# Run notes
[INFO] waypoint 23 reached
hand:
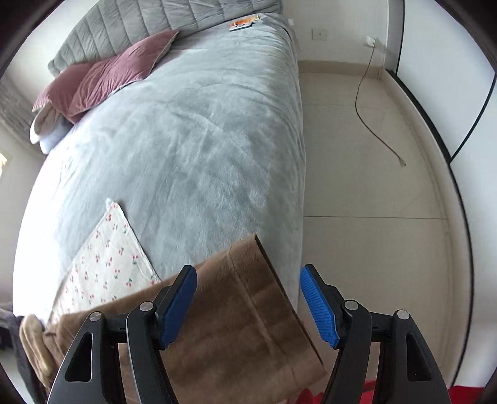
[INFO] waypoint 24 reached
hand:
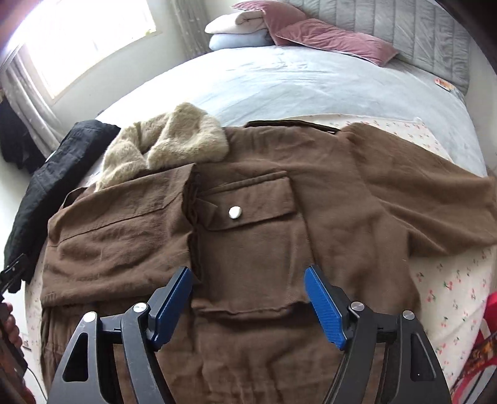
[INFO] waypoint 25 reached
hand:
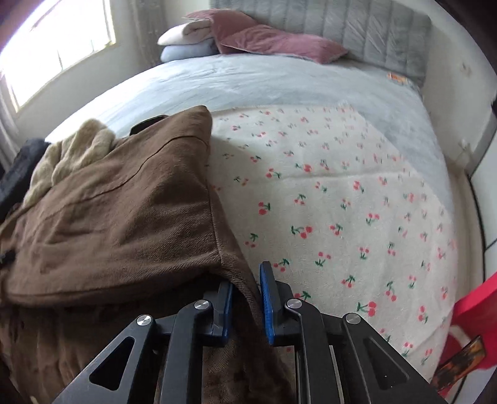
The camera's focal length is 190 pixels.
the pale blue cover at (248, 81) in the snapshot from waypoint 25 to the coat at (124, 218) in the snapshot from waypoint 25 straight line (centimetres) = 44
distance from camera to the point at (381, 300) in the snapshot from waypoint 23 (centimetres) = 50
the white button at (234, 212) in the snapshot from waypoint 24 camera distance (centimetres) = 19
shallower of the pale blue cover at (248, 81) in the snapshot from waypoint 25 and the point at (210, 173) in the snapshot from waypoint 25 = point at (210, 173) in the snapshot from waypoint 25
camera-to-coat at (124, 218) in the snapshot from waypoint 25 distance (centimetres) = 13
